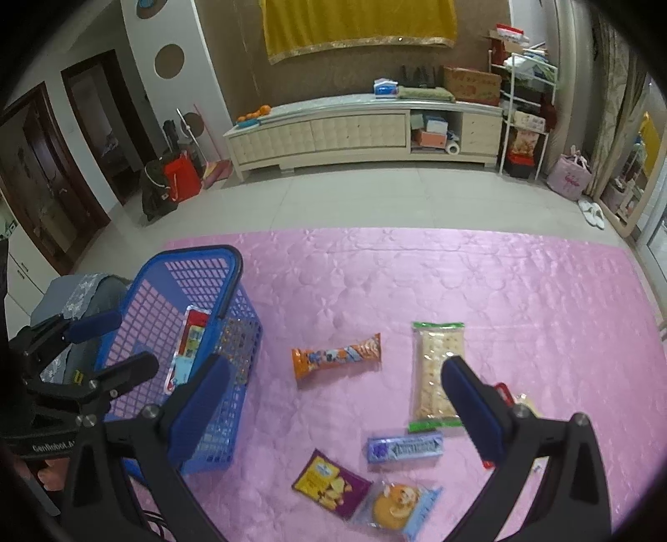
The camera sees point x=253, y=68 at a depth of 1.211 metres.
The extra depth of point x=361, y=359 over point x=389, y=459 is 0.077 metres.
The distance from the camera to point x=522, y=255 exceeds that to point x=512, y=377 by 0.107 metres.
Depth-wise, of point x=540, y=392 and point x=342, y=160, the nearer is point x=540, y=392.
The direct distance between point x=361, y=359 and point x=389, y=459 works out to 0.120 metres.
